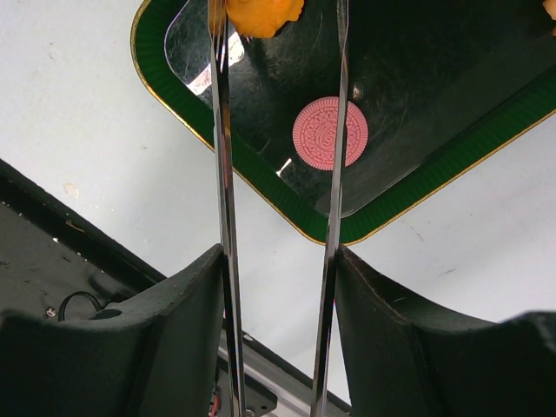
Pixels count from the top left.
**what's the real distance the surface at x=84, y=99 to the surface at x=37, y=188**
approx. 3.6 inches

**Depth reading at the surface at x=84, y=99?**
approx. 8.5 inches

**Along the viewing direction, how far away is the surface at x=352, y=115?**
approx. 7.7 inches

**Tell me the distance from the camera to the surface at x=81, y=230.**
approx. 10.9 inches

